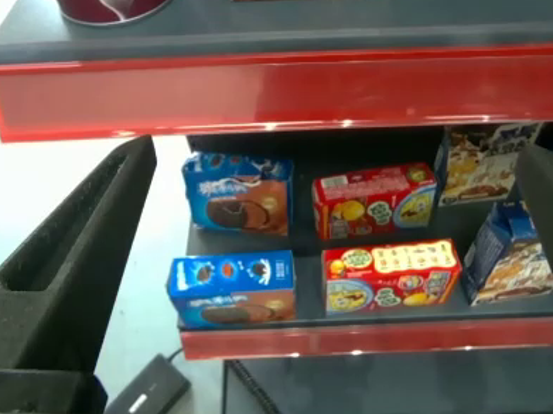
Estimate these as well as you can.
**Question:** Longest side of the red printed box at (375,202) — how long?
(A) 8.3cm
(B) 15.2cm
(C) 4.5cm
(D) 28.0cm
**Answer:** B

